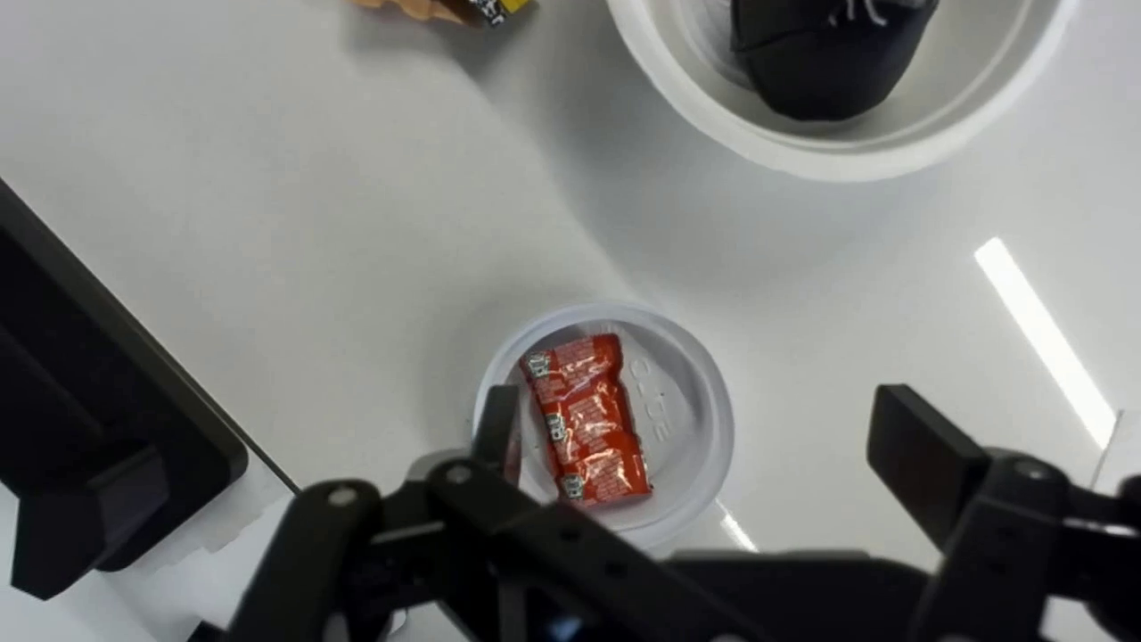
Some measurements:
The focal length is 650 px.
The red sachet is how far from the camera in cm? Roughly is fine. 23 centimetres.
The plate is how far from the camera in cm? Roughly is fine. 24 centimetres.
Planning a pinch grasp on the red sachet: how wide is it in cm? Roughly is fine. 3 centimetres.
